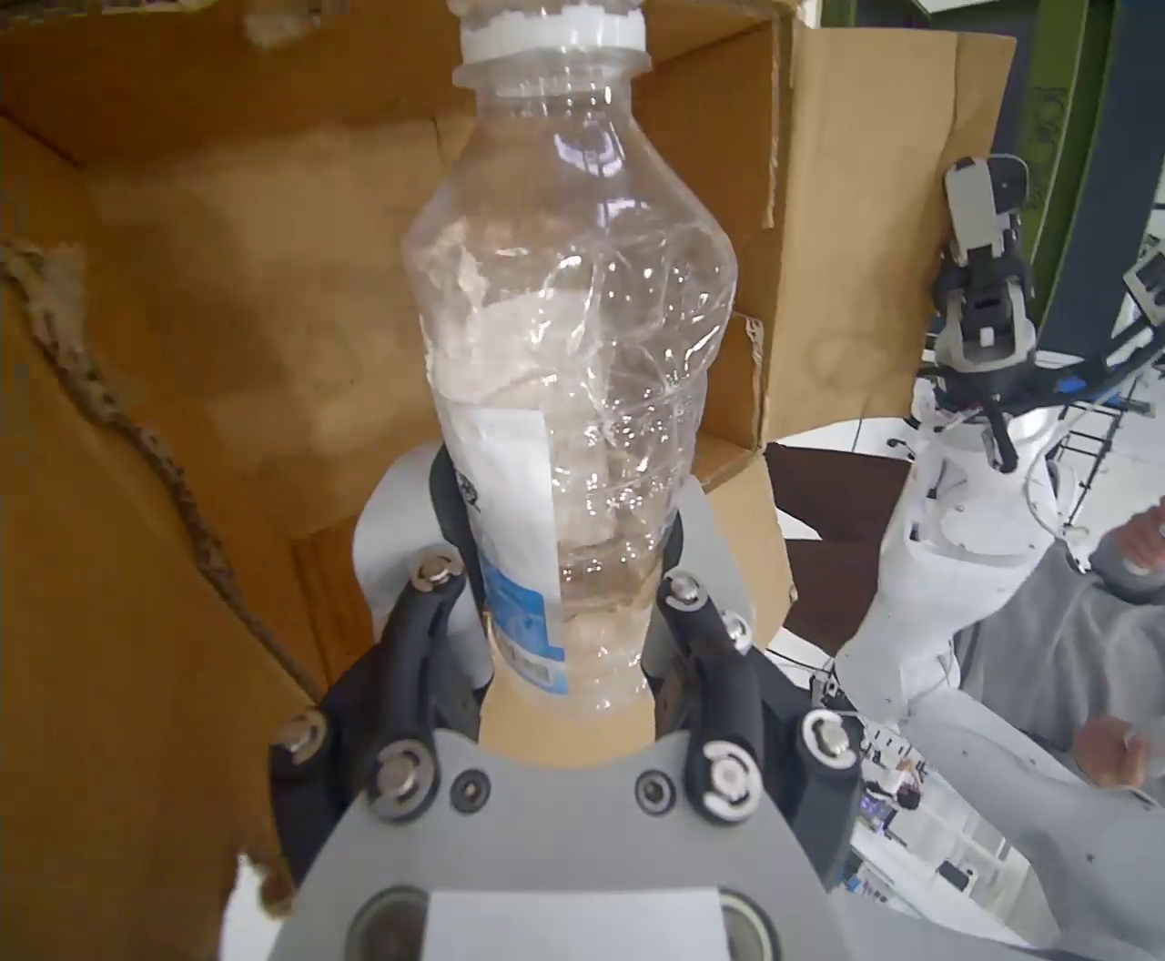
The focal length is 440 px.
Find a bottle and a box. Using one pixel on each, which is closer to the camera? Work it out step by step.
Bottle: at (572, 281), depth ≈ 6.8 cm
Box: at (237, 191), depth ≈ 21.4 cm
Comparison: 6.8 < 21.4
Closer: bottle
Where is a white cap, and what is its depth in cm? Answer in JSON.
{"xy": [584, 25], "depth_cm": 6.0}
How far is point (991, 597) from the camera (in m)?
0.353
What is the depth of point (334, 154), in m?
0.231
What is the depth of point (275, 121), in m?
0.194
